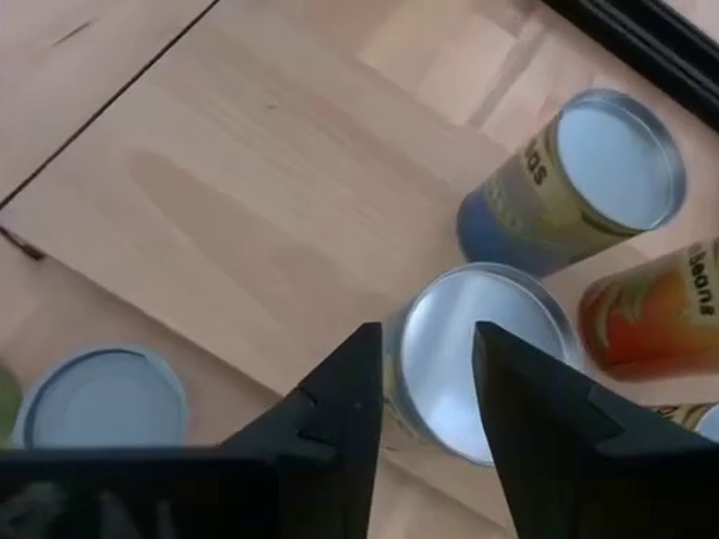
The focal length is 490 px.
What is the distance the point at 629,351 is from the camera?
255 millimetres

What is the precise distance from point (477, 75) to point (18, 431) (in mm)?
367

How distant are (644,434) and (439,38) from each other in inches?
15.26

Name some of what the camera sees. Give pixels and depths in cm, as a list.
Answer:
- silver-topped can [444, 351]: 15.7 cm

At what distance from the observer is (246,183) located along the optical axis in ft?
0.861

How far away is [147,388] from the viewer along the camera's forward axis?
8.57 inches

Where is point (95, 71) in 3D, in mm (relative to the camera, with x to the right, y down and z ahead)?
(-163, -123, 307)

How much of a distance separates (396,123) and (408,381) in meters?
0.193

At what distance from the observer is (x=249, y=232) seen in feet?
0.836

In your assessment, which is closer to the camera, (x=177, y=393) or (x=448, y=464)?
(x=177, y=393)

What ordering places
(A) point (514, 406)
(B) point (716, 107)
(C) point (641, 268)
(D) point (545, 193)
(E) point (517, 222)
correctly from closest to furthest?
(A) point (514, 406) < (D) point (545, 193) < (E) point (517, 222) < (C) point (641, 268) < (B) point (716, 107)

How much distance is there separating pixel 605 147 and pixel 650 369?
12.7 centimetres

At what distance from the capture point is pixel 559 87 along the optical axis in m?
0.402

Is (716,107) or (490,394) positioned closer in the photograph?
(490,394)

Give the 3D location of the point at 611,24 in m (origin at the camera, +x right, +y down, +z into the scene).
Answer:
(0.224, -0.218, 0.416)

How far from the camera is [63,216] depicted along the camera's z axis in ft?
0.773

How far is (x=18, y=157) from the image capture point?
0.282 meters

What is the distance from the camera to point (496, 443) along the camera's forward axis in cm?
8.9
